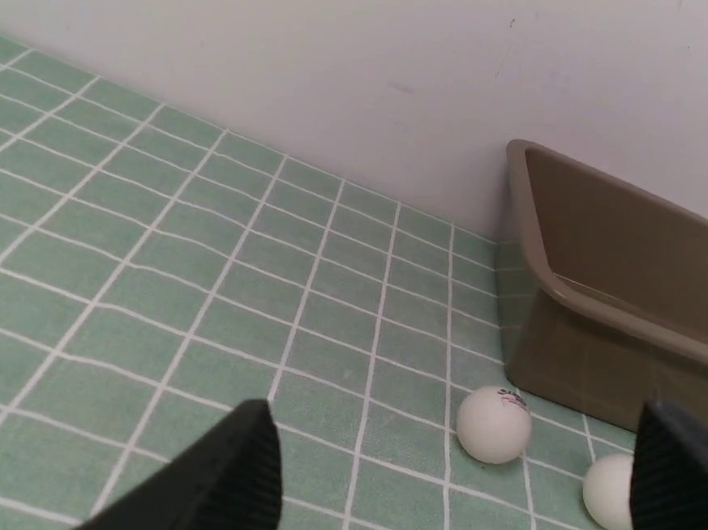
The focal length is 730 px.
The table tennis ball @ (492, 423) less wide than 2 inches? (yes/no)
yes
